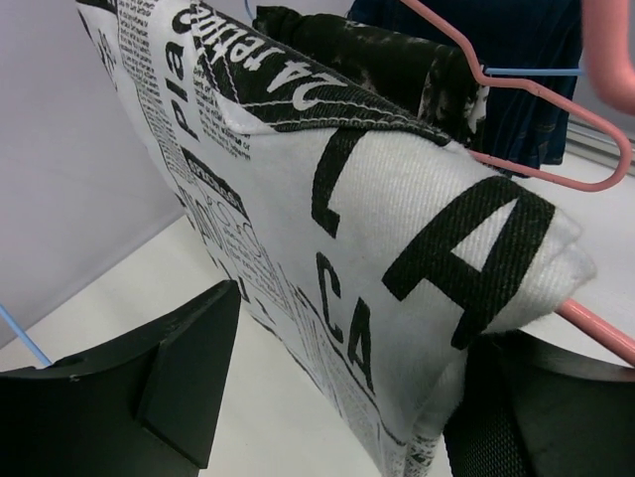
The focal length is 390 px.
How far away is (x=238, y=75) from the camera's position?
127mm

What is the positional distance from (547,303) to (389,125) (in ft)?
0.17

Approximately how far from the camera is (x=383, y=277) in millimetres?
95

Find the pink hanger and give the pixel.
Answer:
(552, 97)

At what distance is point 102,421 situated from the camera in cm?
6.3

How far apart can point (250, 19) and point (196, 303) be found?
564 millimetres

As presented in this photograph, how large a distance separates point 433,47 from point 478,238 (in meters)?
0.26

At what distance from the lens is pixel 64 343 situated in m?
0.55

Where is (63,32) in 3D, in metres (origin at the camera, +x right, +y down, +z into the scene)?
(-0.301, -0.240, 0.444)

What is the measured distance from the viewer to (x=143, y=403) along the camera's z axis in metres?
0.08

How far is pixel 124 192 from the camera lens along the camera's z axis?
0.59m

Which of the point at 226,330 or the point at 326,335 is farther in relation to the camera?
the point at 326,335

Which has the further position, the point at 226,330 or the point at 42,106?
the point at 42,106

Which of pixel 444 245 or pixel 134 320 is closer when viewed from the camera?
pixel 444 245

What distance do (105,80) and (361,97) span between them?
1.711 ft

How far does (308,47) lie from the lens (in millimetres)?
360

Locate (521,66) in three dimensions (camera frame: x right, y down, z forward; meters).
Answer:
(0.185, -0.160, 0.356)

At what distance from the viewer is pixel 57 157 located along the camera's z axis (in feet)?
1.67
